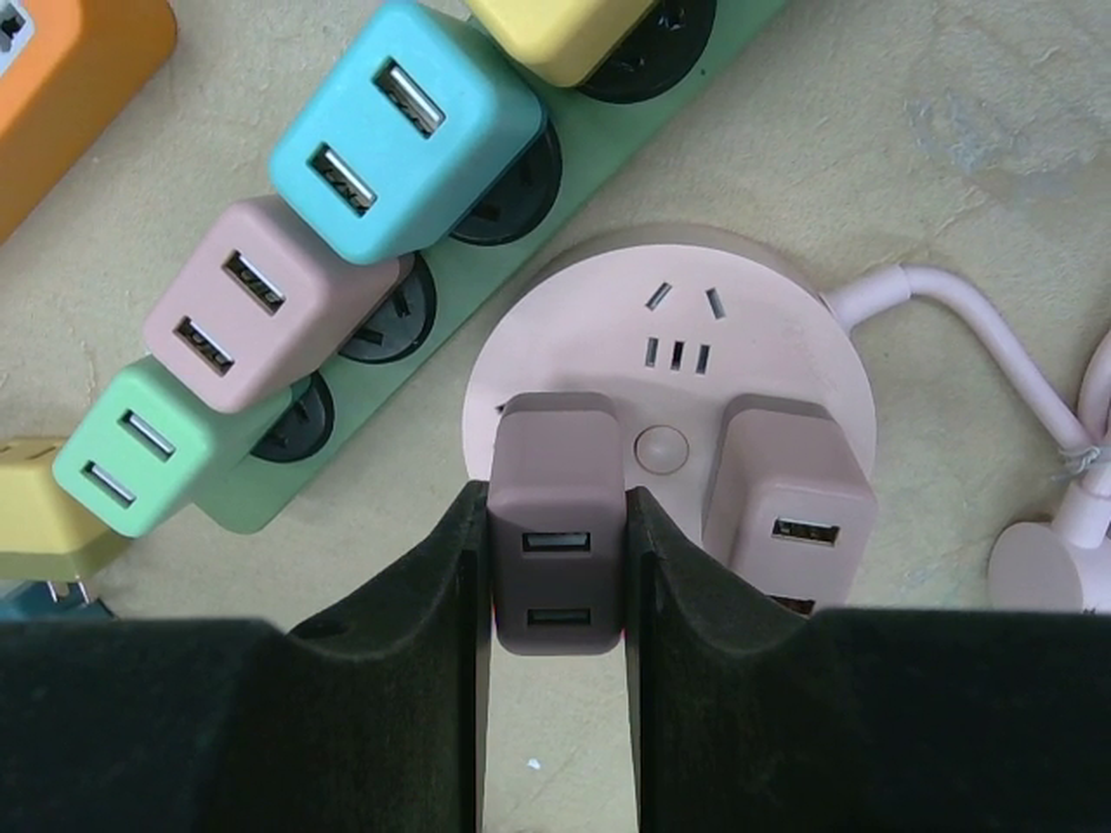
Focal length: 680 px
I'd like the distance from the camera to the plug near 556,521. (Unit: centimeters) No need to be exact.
The plug near 556,521 sits about 12 cm away.
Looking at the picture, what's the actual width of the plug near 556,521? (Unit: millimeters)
24 mm, roughly.
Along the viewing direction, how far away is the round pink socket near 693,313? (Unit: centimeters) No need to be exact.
It's about 16 cm away.
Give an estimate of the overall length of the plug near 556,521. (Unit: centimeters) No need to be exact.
Probably 5 cm.
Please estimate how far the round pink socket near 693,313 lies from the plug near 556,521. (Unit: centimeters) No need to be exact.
~7 cm
